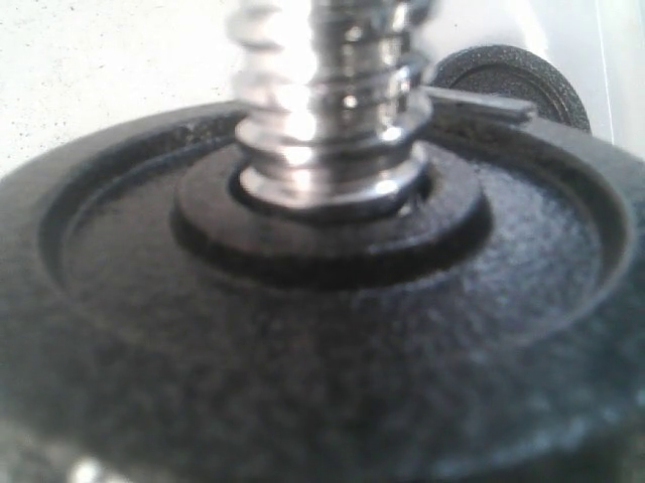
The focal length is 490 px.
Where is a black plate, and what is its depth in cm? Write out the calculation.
Pixel: (516, 78)
Edge pixels: (447, 57), (580, 98)
Span in the image = sqrt((580 - 447)^2 + (98 - 57)^2) = 139 px
Actual span ≈ 6.7 cm
Distance from the camera = focal length * actual span / span in the image = 490 * 6.7 / 139 = 23.6 cm
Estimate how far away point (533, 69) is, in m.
0.240
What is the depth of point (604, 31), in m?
0.270
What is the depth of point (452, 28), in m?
0.254
